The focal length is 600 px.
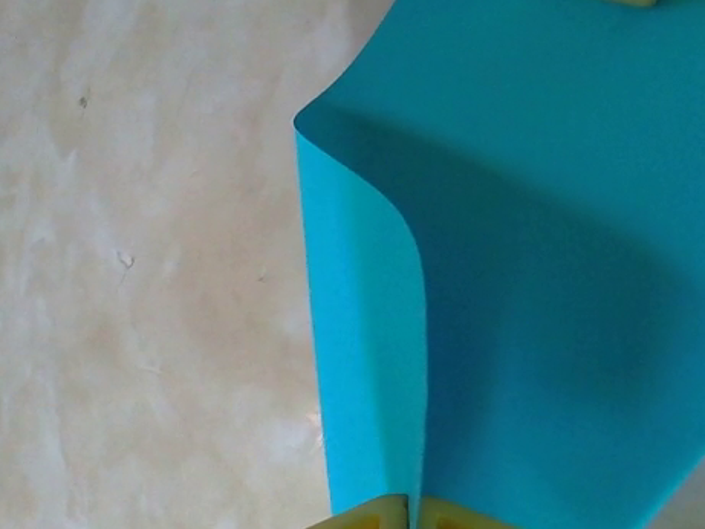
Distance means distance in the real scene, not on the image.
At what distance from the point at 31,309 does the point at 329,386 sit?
112mm

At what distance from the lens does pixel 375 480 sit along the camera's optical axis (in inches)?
4.39

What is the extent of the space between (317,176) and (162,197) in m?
0.051

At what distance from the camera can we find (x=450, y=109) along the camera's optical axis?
0.116 m

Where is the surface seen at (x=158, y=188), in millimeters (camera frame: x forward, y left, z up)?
(163, 51, 20)

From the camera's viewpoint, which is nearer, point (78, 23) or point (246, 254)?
point (246, 254)

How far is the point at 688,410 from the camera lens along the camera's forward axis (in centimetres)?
8.5

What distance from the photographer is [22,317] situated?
189 mm

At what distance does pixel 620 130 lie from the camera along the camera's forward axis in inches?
3.80

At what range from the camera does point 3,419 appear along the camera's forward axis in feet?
0.605

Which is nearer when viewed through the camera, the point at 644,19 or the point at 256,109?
the point at 644,19

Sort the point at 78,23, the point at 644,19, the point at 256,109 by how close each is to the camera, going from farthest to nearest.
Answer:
the point at 78,23 → the point at 256,109 → the point at 644,19

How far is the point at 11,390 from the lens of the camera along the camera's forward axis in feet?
0.607

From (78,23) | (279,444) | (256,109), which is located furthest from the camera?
(78,23)

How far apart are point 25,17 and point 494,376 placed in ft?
0.676

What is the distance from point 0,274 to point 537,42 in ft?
0.578

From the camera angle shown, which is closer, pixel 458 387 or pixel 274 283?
pixel 458 387

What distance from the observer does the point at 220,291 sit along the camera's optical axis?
14.4 cm

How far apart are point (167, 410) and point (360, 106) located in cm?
8.5

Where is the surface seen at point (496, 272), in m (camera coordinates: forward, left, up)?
(0.105, -0.025, -0.002)

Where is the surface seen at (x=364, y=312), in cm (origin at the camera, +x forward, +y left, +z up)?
(12.0, -0.3, -1.0)

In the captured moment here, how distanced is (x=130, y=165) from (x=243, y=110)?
4.2 cm

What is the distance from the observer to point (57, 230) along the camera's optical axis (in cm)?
18.6
